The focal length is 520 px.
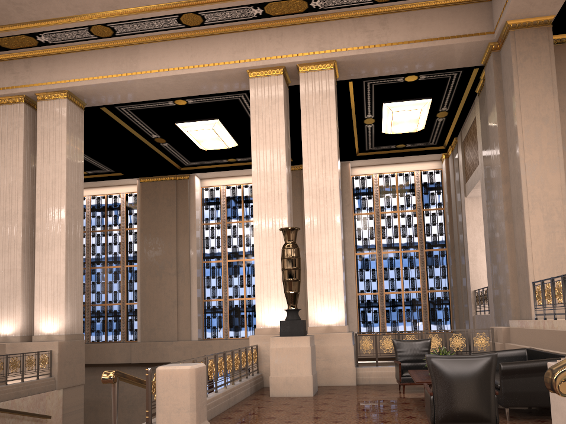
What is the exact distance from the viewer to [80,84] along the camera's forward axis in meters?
11.5

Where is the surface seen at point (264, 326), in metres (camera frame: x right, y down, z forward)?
(-0.35, 2.22, 9.97)

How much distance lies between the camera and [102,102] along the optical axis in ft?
40.6

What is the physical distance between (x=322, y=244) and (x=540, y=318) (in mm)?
4032

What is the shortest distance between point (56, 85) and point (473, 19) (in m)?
8.62

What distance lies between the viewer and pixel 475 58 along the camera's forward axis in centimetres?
1086

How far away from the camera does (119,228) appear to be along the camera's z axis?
18921mm

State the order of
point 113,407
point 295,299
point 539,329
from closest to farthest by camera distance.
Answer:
point 113,407
point 539,329
point 295,299

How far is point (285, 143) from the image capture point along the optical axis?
10.7m

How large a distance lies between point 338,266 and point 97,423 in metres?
12.1

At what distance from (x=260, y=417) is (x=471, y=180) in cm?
965

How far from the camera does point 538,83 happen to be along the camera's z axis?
9.31 meters

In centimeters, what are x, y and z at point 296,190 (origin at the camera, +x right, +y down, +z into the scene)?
(46, -71, 1743)

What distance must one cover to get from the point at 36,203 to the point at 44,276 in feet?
5.27

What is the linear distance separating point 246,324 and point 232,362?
9.68m

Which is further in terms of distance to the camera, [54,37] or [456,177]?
[456,177]

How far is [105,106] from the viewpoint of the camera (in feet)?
41.2

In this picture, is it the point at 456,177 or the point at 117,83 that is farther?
the point at 456,177

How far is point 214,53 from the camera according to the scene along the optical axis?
1112 cm

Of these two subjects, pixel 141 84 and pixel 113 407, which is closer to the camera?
pixel 113 407

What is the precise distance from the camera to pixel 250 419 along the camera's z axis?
6229 millimetres

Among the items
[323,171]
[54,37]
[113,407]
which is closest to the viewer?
[113,407]

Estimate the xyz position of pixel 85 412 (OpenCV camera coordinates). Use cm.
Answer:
(-682, 689, 1740)
